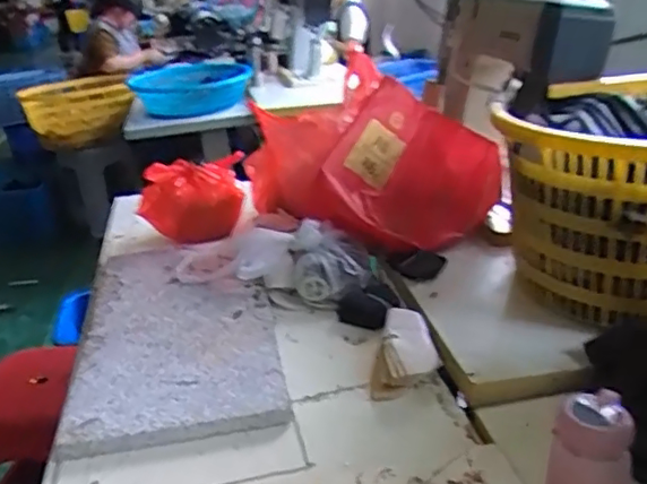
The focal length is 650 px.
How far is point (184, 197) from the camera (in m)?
1.384
